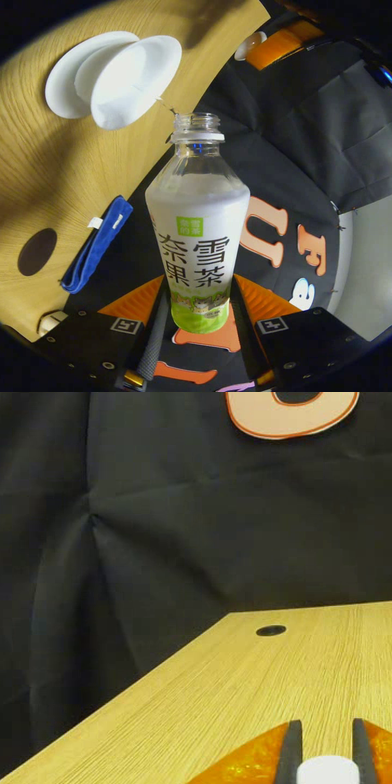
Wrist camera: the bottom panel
**I'd like the distance from the camera to point (110,687).**
740 mm

**I'd like the distance from the camera to point (328,499).**
600 mm

**I'd like the distance from the camera to point (289,664).**
447 mm

**I'd like the distance from the camera to point (326,580).**
662 mm

**I'd like the distance from the camera to point (213,456).**
664 mm

**I'd like the distance from the camera to point (261,596).**
730 mm

